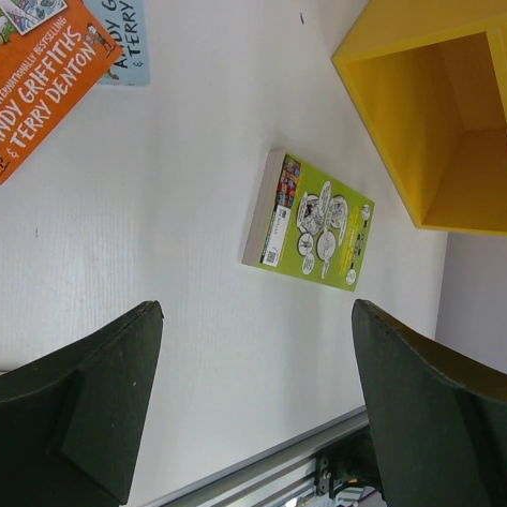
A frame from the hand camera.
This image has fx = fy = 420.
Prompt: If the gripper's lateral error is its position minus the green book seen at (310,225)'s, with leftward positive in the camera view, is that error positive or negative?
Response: positive

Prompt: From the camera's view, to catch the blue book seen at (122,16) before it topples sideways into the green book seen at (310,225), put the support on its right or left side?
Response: right

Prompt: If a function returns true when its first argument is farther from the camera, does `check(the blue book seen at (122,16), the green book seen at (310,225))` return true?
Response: no

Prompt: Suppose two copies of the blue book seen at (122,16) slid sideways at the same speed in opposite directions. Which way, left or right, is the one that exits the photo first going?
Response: left

